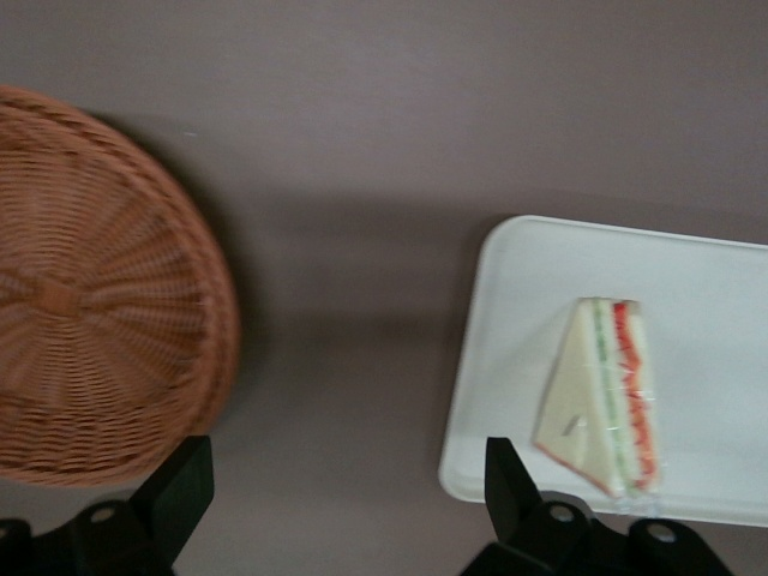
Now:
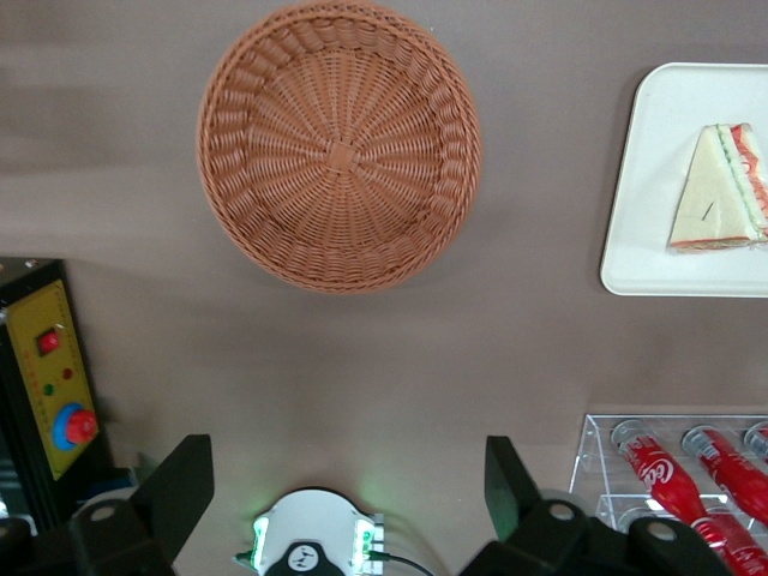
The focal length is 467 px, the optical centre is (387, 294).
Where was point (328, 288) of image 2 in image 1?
[27, 480]
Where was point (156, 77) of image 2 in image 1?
out of view
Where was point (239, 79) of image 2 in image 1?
out of view
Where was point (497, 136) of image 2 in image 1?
[292, 284]
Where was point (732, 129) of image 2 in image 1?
[616, 306]
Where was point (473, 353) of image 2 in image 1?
[275, 549]
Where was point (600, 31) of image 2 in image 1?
[432, 162]
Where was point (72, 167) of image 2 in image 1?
out of view
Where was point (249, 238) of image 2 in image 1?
out of view
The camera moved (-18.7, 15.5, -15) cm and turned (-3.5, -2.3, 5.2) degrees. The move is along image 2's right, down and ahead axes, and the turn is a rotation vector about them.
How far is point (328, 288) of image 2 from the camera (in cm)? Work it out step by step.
Same point in image 1: (27, 480)
Lens distortion: small
Corrected for the turn = (27, 480) rotated by (3.5, 2.3, -5.2) degrees = (80, 472)
Parallax in x = 80 - 328 = -248 px
Pixels from centre = 80 - 387 = -307 px
Depth = (focal length · move right - pixels from centre · move ahead) / parallax = (467 · (-18.7) - (-307) · (-15)) / (-248) = (-8732.9 - 4605) / (-248) = -13337.9 / (-248) = 53.8 cm
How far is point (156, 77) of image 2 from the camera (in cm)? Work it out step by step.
Same point in image 1: out of view, so can't triangulate
Estimated depth ≈ 50.1 cm
